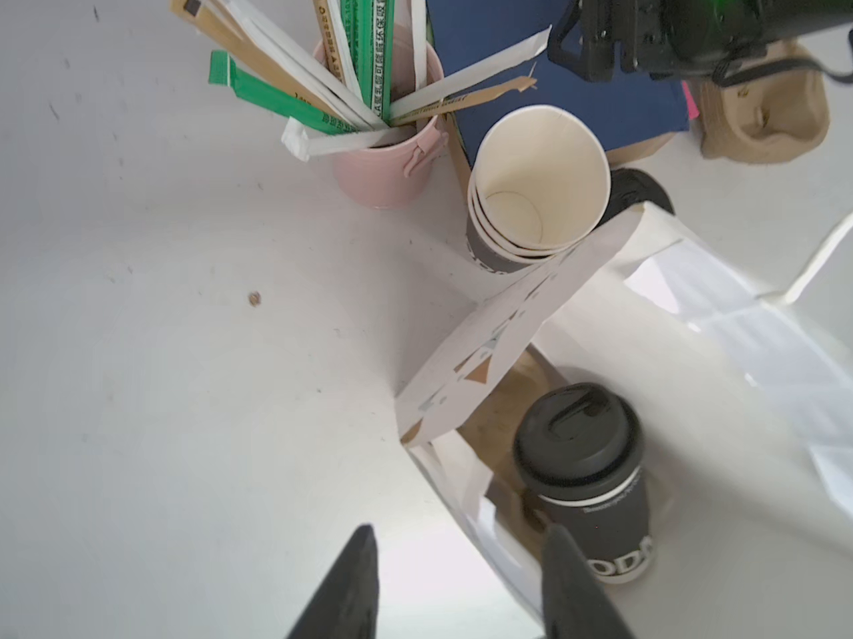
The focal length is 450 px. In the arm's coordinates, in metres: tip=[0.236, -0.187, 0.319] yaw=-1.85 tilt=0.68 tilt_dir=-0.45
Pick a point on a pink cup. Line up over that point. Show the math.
Pink cup: pixel (382, 175)
Spot straight below the gripper: (391, 422)
Offset right in the picture ≈ -0.011 m
Offset up in the picture ≈ 0.182 m
Picture right, in the arm's axes = (cos(yaw), sin(yaw)) = (cos(-1.85), sin(-1.85)) = (-0.276, -0.961)
Picture up, in the arm's axes = (-sin(yaw), cos(yaw)) = (0.961, -0.276)
Move = offset right * picture right + offset up * picture up = -0.011 * (-0.276, -0.961) + 0.182 * (0.961, -0.276) = (0.178, -0.040) m
Goal = tip + move = (0.236, -0.187) + (0.178, -0.040) = (0.414, -0.227) m
Distance to move = sqrt(0.178^2 + (-0.040)^2) = 0.182 m
Lined up before moving (within 0.02 m)? 0.182 >= 0.02, so no
